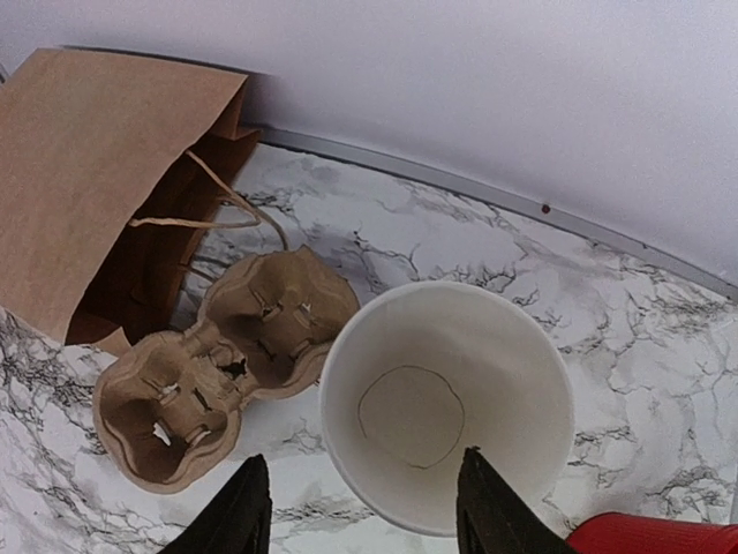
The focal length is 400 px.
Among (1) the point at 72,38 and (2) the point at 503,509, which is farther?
(1) the point at 72,38

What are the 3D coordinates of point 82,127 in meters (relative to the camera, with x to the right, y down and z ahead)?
(-0.228, -0.120, 0.257)

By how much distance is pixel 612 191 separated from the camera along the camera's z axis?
325 mm

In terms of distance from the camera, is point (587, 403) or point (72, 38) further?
point (72, 38)

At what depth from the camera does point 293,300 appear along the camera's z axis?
316 millimetres

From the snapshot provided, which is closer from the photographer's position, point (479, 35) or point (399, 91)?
point (479, 35)

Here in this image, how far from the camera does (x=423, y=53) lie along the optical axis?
0.906 ft

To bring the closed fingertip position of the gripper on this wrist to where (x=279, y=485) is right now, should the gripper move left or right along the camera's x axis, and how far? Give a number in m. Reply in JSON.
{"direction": "left", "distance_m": 0.060}

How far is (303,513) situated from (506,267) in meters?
0.263

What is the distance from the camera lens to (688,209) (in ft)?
0.972

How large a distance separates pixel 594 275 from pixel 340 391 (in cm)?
31.0

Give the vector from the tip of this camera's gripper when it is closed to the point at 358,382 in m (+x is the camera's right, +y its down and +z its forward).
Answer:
(-0.002, -0.010, 0.056)

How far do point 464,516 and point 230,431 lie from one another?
7.53 inches

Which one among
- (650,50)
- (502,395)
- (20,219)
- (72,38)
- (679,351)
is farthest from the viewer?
(72,38)

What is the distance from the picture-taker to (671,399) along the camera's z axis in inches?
11.23

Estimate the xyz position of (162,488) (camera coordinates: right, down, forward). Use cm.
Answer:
(-13.2, 14.4, 21.8)

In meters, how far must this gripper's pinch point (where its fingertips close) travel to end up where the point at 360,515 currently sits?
0.202

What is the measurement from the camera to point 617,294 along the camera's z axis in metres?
0.329

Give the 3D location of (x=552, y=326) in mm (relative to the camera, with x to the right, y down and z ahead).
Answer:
(168, 45, 316)

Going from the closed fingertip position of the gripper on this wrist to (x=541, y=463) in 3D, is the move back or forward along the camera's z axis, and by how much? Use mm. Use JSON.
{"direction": "forward", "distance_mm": 24}

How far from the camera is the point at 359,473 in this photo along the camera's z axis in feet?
0.390

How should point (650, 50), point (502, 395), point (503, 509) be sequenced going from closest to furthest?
point (503, 509) → point (502, 395) → point (650, 50)

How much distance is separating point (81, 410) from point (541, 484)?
34.7 centimetres

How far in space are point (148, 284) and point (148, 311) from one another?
25 millimetres

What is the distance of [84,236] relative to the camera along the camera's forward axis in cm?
21.3

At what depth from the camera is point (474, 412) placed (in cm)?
15.1

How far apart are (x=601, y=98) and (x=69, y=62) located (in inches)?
19.83
